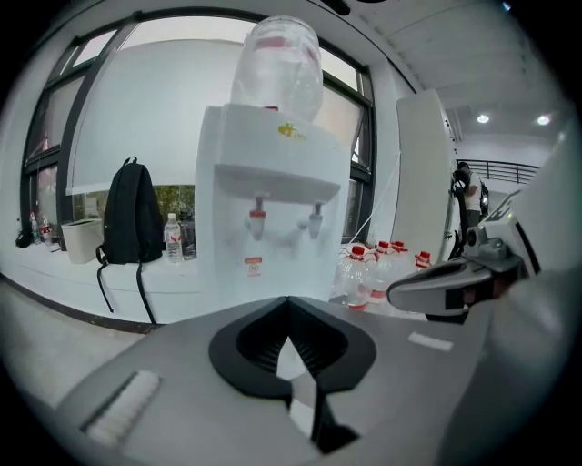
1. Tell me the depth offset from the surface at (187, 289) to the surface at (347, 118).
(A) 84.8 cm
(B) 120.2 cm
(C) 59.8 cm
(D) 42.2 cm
C
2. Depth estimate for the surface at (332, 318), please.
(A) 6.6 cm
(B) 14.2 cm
A
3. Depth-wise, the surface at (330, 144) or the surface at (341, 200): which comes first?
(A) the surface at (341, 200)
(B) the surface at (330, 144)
B
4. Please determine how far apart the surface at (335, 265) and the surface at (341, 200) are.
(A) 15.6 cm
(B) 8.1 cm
A
